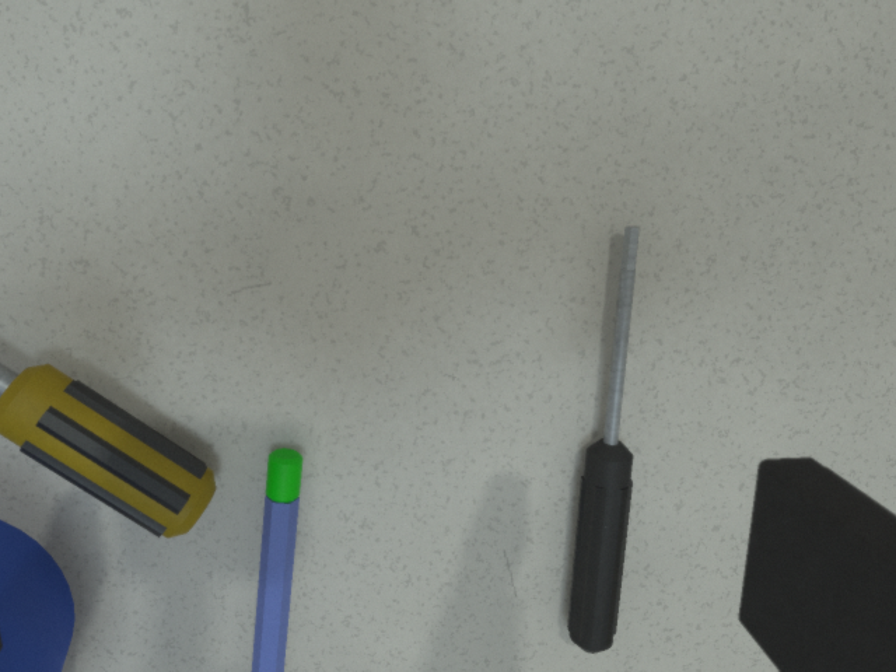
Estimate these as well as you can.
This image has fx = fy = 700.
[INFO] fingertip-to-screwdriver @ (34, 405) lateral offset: 72 mm to the left
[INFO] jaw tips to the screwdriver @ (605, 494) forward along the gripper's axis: 76 mm
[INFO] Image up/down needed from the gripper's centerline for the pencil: down
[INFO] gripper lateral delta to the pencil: 22 mm to the left
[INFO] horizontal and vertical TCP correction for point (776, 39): 94 mm to the right, 73 mm up
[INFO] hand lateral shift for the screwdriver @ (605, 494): 60 mm to the right
